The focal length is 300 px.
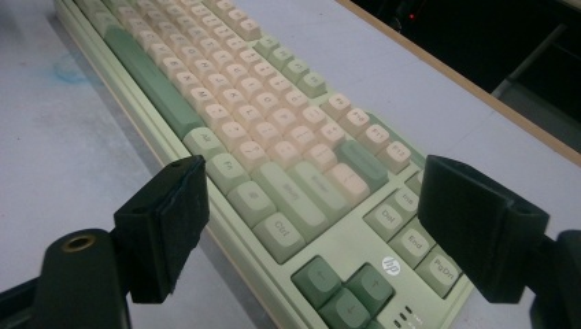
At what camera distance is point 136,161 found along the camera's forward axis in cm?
18.5

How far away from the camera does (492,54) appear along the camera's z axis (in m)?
1.415

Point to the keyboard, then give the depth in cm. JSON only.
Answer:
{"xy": [274, 137], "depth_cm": 18.9}

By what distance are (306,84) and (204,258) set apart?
145mm

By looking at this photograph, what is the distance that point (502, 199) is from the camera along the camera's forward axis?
0.227ft

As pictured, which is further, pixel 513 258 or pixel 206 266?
pixel 206 266

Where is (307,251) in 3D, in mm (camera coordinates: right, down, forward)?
(9, 44, 151)

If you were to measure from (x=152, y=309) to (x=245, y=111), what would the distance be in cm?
12.3

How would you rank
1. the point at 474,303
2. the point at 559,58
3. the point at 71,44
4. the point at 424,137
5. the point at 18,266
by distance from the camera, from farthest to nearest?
the point at 559,58, the point at 424,137, the point at 71,44, the point at 474,303, the point at 18,266

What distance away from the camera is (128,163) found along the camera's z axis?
18.2 cm

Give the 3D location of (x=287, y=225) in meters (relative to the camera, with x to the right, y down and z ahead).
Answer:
(-0.001, 0.031, 0.151)

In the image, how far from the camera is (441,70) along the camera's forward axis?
456 millimetres

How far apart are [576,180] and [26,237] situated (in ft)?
1.548

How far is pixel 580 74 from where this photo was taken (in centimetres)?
120.2

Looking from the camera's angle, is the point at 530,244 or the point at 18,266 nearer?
the point at 530,244

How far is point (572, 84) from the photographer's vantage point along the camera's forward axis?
123.0 centimetres

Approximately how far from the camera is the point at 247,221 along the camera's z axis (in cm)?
15.4

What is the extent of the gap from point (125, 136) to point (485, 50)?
1.722 metres
